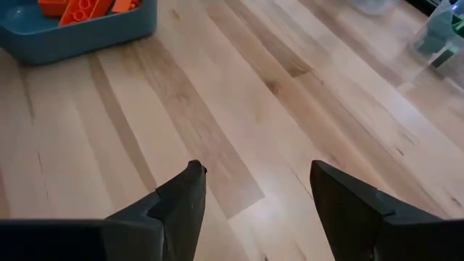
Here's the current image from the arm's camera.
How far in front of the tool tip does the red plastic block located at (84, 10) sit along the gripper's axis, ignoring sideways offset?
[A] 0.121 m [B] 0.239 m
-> [B]
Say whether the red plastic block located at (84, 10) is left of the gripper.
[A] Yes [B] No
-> [A]
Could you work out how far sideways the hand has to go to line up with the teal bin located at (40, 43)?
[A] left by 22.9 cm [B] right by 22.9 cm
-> [A]
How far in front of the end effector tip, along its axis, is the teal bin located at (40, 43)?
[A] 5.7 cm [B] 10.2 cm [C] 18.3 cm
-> [C]
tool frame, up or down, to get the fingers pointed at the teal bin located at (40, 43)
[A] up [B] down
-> [A]
